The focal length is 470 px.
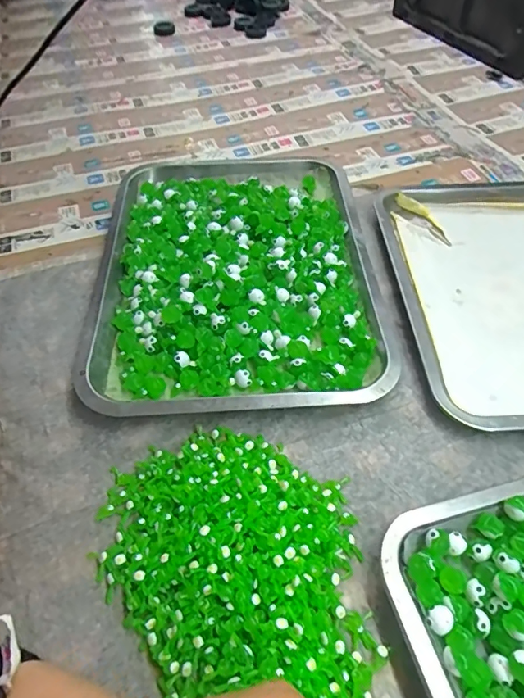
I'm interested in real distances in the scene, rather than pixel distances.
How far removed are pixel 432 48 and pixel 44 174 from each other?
67.2cm

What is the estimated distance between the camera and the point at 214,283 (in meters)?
0.43

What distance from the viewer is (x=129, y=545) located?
0.31 m

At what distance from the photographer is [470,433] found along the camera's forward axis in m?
0.36

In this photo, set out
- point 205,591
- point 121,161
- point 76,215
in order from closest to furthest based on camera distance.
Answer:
point 205,591 < point 76,215 < point 121,161

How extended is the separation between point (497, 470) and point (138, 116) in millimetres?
655

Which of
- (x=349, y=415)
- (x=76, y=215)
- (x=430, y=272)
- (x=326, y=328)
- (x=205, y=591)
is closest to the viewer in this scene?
(x=205, y=591)

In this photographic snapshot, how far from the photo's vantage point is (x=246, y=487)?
321mm

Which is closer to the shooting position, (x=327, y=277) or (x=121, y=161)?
(x=327, y=277)

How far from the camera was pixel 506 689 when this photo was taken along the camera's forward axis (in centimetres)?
25.6

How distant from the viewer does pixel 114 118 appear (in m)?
0.69

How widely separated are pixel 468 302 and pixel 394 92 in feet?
1.41

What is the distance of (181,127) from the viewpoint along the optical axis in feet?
2.21

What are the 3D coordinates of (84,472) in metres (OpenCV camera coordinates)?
(-0.131, 0.091, 0.351)

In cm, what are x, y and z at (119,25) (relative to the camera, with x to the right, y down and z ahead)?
(-28.4, -64.4, 94.1)

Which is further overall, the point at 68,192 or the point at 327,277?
the point at 68,192

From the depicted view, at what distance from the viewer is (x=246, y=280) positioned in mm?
442

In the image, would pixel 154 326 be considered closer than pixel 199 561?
No

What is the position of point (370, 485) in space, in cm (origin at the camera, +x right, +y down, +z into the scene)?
(7.8, 9.8, 34.0)

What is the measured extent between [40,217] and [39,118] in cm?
23.9

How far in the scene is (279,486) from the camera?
327mm

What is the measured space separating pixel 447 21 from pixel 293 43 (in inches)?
10.29

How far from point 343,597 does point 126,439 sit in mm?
190
